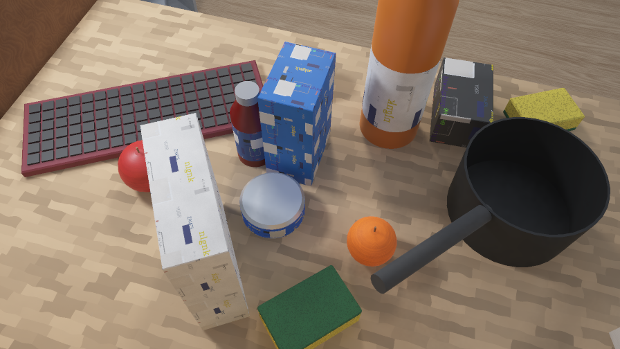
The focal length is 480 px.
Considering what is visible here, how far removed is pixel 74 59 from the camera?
31.57 inches

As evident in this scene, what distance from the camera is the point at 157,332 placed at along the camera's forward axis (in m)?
0.566

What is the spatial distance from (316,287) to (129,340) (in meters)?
0.225

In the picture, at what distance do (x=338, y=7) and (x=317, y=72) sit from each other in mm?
1337

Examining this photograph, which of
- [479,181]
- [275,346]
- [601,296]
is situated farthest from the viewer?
[479,181]

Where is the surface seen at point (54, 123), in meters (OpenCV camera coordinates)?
(-0.377, -0.075, 0.712)

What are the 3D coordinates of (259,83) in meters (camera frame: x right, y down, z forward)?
(-0.079, -0.143, 0.759)

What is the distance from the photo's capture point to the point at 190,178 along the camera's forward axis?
45.4 cm

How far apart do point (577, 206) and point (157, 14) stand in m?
0.739

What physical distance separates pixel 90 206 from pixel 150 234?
0.098 metres

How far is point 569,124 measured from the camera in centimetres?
71.5

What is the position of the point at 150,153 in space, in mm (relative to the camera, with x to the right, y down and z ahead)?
(-154, -20, 468)

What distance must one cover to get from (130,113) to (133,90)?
0.144 ft

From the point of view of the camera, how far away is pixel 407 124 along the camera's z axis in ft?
2.188

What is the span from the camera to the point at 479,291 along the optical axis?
597mm

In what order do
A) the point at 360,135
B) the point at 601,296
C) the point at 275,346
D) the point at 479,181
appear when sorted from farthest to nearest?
the point at 360,135, the point at 479,181, the point at 601,296, the point at 275,346

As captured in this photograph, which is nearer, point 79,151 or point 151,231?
point 151,231

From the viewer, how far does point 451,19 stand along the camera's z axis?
53.4 cm

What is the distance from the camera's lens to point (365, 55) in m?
0.814

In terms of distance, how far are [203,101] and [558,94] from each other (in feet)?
1.763

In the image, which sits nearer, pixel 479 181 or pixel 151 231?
pixel 151 231

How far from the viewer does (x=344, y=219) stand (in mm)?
649
